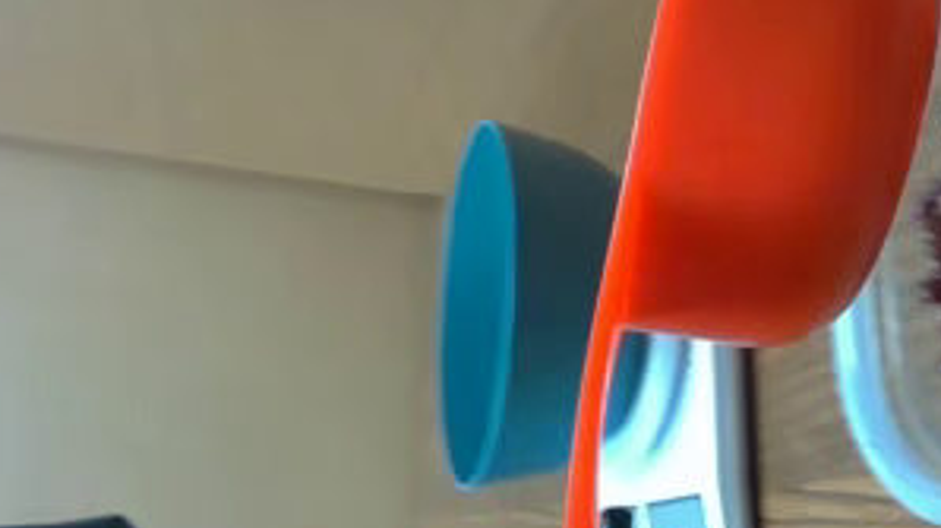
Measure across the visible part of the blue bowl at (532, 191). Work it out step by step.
Physical span ≈ 14.6 cm
Edge pixels: (481, 486), (545, 141)
Apparent span = √((545 - 481)² + (486 - 141)²) = 351 px
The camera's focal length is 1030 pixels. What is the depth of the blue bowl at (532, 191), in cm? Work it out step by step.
Depth = focal length · physical span / apparent span = 1030 · 14.6 / 351 = 42.8 cm
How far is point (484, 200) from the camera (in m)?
0.529
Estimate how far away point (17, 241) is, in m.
1.068
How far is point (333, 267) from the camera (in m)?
1.210
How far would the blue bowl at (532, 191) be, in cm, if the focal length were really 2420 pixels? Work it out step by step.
Depth = focal length · physical span / apparent span = 2420 · 14.6 / 351 = 100.7 cm
